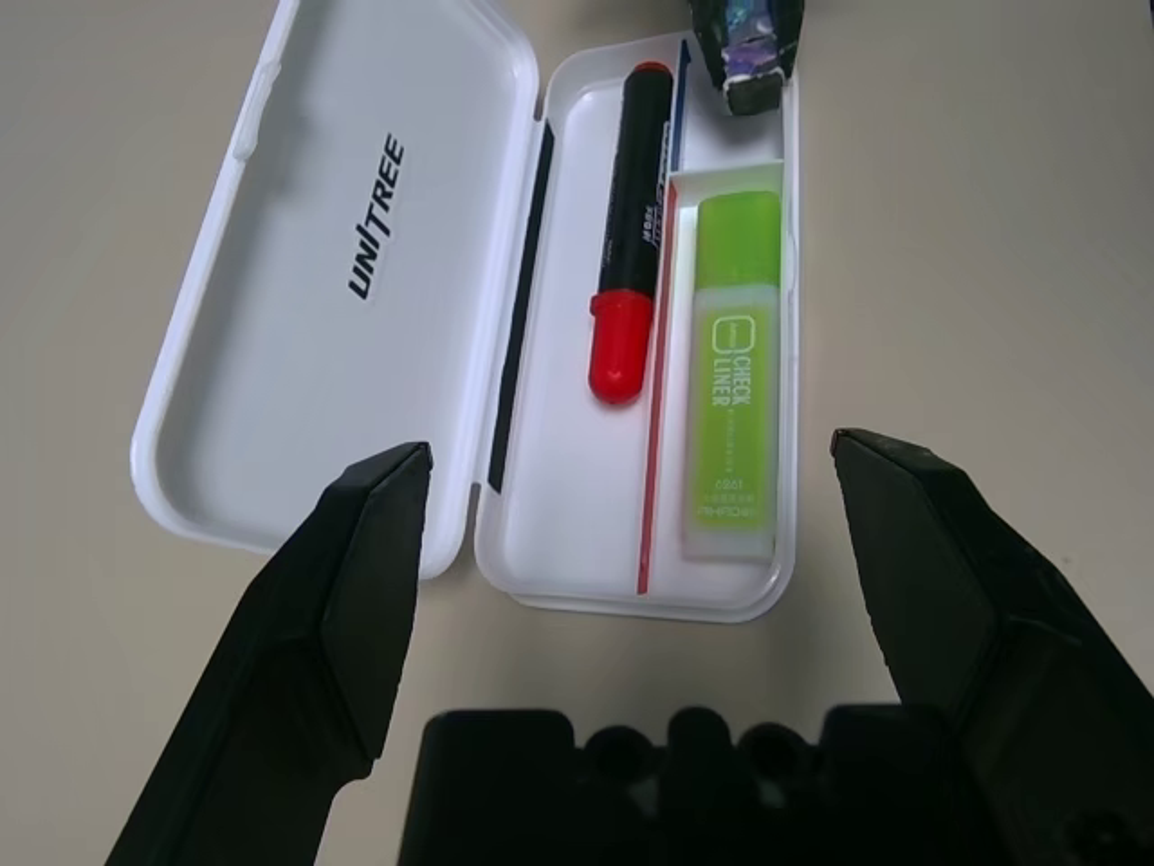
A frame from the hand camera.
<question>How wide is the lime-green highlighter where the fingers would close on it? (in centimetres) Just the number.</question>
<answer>2.4</answer>
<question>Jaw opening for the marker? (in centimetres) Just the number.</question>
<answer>1.7</answer>
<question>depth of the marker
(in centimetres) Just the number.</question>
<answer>21.6</answer>
